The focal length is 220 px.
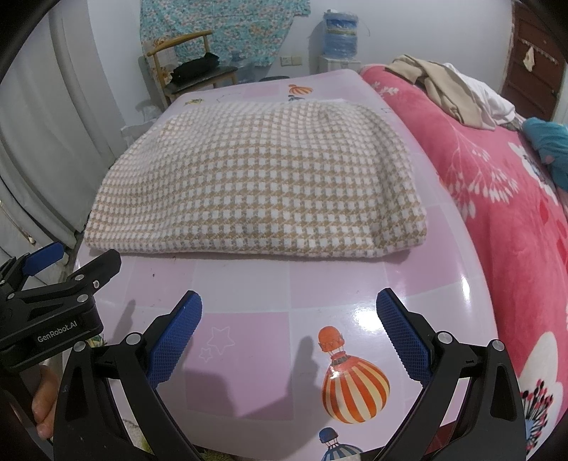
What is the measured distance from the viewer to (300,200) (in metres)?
0.20

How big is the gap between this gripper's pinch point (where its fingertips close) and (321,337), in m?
0.06

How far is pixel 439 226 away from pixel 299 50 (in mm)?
1742

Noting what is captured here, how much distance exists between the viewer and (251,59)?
1.22m

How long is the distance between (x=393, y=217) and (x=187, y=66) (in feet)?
4.17

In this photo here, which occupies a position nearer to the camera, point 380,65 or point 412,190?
point 412,190

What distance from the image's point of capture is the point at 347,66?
1170 mm

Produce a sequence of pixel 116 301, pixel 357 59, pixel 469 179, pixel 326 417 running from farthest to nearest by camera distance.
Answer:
pixel 357 59 → pixel 469 179 → pixel 116 301 → pixel 326 417

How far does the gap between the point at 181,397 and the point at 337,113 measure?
14.31 inches

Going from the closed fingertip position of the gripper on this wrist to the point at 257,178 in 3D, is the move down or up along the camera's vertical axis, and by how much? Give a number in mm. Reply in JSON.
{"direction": "up", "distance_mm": 89}

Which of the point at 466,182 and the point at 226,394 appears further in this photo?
the point at 466,182

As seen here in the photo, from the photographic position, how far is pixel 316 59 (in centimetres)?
129.9

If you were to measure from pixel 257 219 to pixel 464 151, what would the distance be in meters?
0.34

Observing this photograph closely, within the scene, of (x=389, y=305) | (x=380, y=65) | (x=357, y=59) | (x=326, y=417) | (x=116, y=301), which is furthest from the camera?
(x=357, y=59)

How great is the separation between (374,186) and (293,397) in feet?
0.69

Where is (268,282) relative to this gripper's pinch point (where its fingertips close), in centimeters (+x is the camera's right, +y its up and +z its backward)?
(-2.1, -0.8, -6.4)

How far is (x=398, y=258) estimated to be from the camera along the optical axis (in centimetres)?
20.0

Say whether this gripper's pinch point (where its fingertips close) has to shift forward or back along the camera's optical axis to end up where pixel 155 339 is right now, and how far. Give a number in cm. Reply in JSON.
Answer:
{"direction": "back", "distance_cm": 6.6}

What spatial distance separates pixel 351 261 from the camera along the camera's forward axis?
7.91 inches

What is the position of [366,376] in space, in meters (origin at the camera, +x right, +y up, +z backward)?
(0.060, -0.114, -0.140)

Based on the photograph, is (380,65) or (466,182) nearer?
(466,182)

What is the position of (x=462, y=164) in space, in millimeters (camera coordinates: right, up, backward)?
(259, 105, -242)

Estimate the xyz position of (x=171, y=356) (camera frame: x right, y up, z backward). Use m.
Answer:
(-0.048, -0.049, -0.068)

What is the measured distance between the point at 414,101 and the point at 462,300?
40.4 cm

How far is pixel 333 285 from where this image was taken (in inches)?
7.44

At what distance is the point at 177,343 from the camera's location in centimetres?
7.5

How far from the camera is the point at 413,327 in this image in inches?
2.75
